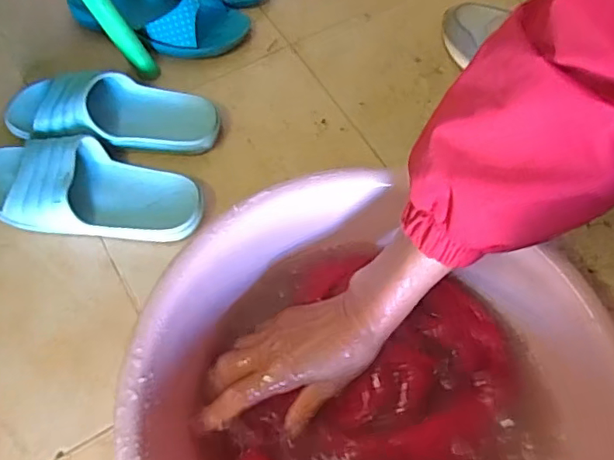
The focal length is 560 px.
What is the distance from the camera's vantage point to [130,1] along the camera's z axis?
66.2 cm

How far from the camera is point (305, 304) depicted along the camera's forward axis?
0.48m

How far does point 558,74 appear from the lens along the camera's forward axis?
0.30 metres

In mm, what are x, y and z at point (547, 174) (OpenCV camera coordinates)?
(138, -32, 324)

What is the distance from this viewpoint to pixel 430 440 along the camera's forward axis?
0.45 m

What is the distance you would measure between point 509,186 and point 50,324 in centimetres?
43.5

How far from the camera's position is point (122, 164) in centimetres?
57.6

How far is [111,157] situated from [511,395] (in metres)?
0.43

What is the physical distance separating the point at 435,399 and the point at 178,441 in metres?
0.20

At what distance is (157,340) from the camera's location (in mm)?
397

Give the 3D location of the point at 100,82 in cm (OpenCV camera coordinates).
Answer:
(-21.9, -15.6, 58.4)

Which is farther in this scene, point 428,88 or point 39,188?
point 428,88

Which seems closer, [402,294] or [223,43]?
[402,294]

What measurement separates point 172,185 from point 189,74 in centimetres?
16.8

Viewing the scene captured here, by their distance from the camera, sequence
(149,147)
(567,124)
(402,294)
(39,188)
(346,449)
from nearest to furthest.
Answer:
(567,124)
(402,294)
(346,449)
(39,188)
(149,147)

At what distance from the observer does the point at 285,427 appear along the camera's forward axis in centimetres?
45.5

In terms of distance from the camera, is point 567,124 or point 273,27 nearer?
point 567,124

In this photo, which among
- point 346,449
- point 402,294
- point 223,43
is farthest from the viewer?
point 223,43

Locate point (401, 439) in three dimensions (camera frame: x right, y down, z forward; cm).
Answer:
(7.4, 16.3, 44.7)

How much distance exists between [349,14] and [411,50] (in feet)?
0.30

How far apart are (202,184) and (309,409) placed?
0.27 metres

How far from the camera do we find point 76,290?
0.55m

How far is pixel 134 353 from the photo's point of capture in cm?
38.2
